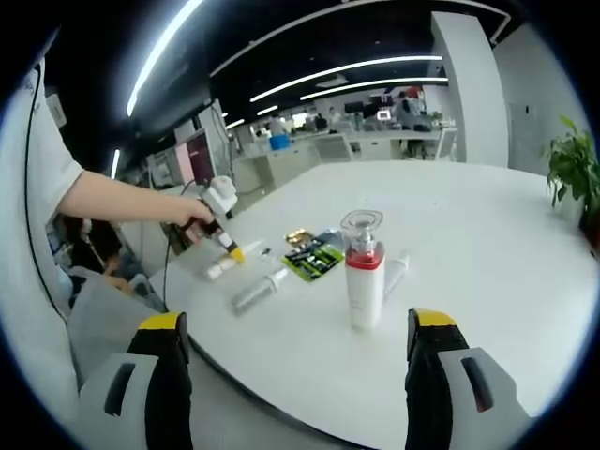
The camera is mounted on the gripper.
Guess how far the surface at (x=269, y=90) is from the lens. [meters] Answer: 4.33 metres.
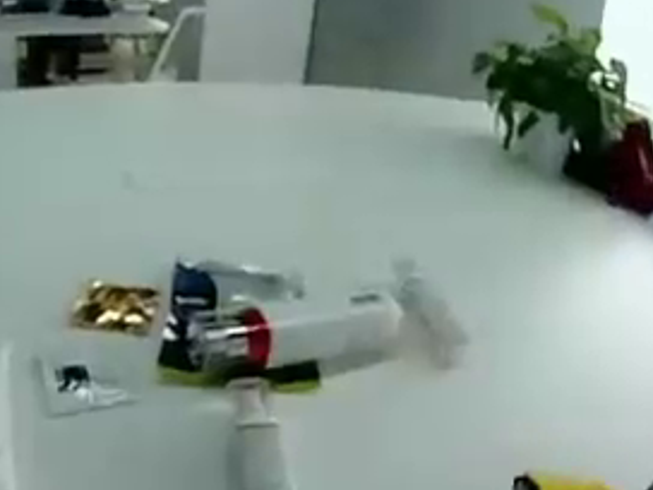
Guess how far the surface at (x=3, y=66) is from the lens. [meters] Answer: 1.86 metres.
